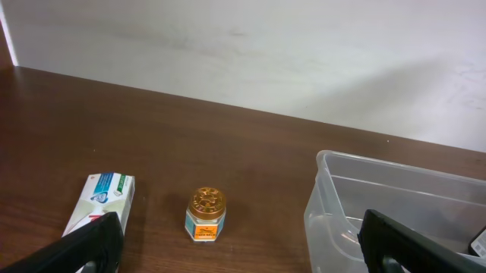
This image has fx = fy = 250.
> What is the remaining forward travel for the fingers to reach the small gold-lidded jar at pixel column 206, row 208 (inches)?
About 5.0 inches.
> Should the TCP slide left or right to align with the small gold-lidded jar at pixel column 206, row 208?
I'm going with left.
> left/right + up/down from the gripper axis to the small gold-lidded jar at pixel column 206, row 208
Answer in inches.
Go 1.5 inches to the left and 4.2 inches down.
